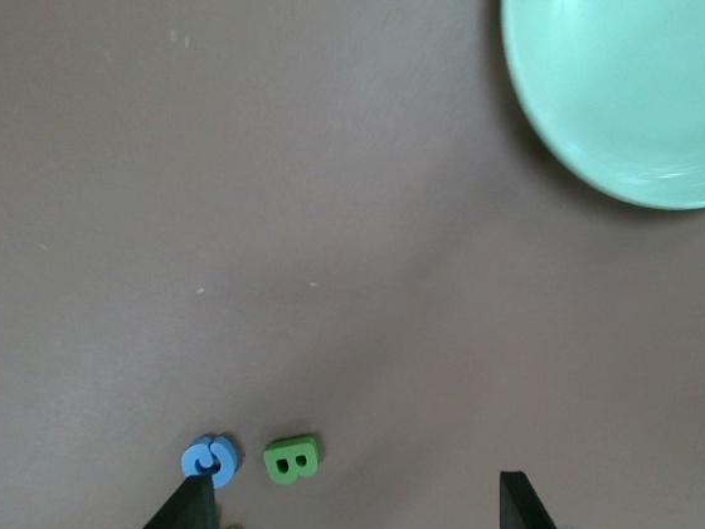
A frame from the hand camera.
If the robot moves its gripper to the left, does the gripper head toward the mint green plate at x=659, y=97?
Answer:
Nope.
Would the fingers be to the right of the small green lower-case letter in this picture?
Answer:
Yep.
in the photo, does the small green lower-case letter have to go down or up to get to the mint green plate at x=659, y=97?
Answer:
Up.
